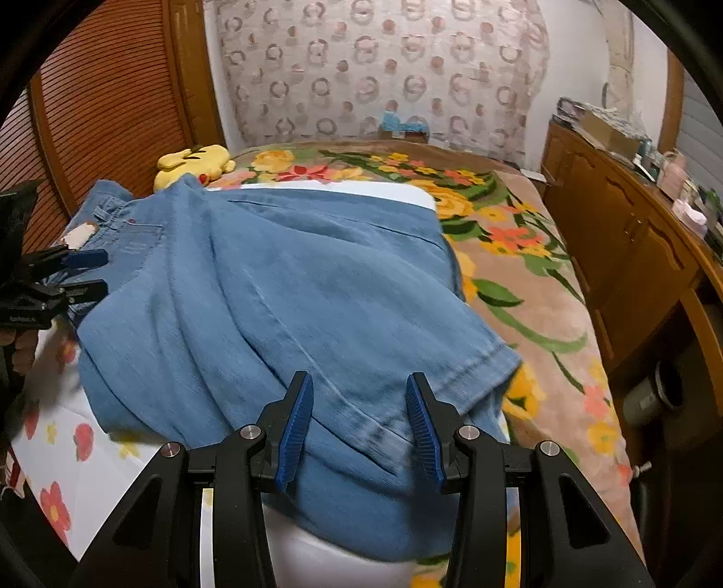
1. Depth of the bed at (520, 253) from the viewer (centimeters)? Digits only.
61.3
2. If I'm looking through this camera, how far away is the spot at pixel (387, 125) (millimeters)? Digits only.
1494
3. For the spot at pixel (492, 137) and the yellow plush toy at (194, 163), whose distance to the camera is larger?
spot at pixel (492, 137)
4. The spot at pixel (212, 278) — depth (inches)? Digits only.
6.4
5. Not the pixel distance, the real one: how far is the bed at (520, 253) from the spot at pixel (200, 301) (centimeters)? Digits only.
68.1
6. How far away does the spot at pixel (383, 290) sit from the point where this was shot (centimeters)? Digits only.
15.2
